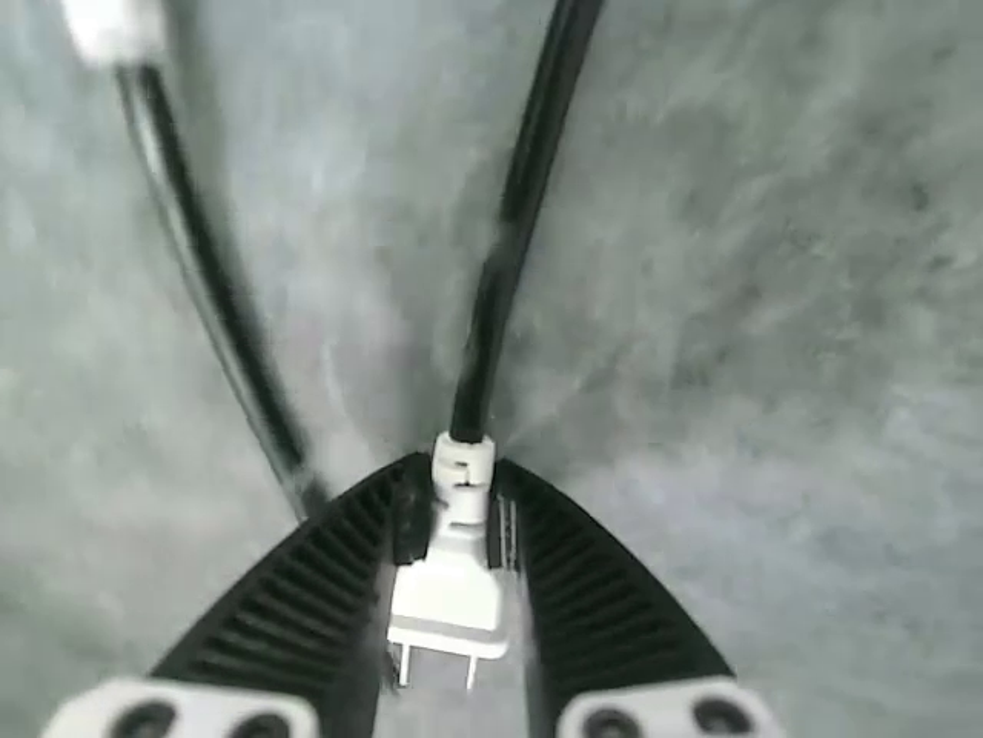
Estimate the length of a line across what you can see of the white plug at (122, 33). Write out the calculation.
Actual size ≈ 1.3 cm
Edge pixels: (71, 33), (166, 33)
Size in pixels = 166 − 71 = 95 px
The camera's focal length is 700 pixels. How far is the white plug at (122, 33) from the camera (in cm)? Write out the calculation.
Distance = focal length × actual size / size in pixels = 700 × 1.3 / 95 = 9.6 cm
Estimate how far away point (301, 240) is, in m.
0.110
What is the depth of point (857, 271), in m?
0.111
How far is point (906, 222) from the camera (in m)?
0.107
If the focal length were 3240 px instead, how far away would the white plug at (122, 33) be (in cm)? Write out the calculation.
Distance = focal length × actual size / size in pixels = 3240 × 1.3 / 95 = 44.3 cm
